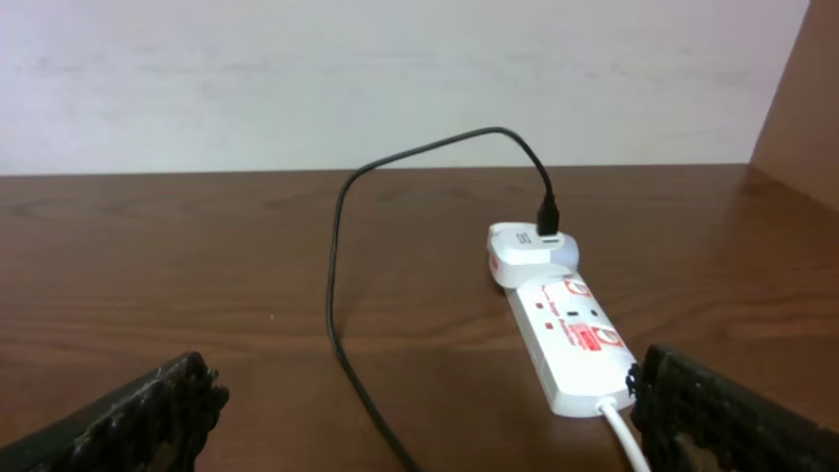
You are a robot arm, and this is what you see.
**Question:** hmm, the strip @ <577, 333>... left of my hand or right?
**Answer:** right

**Question:** What forward advance puts the fingertips level with the strip @ <577, 333>? Roughly is fine.
**Answer:** 17 cm

